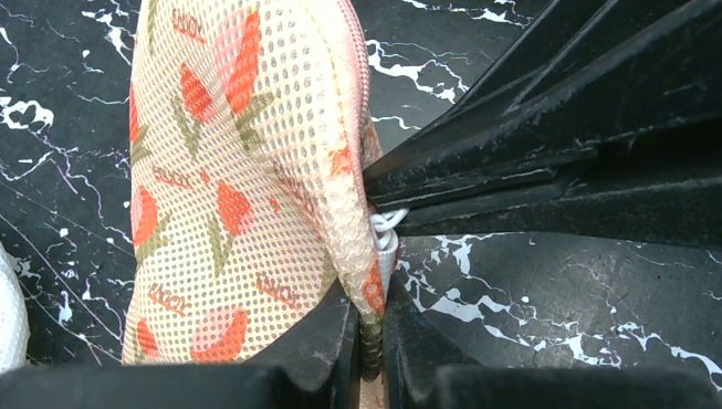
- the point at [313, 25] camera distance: 10.3 cm
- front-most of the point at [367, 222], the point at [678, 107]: the point at [678, 107]
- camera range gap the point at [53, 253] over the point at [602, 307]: 5.7 cm
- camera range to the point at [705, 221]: 7.1 cm
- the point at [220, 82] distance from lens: 13.4 cm
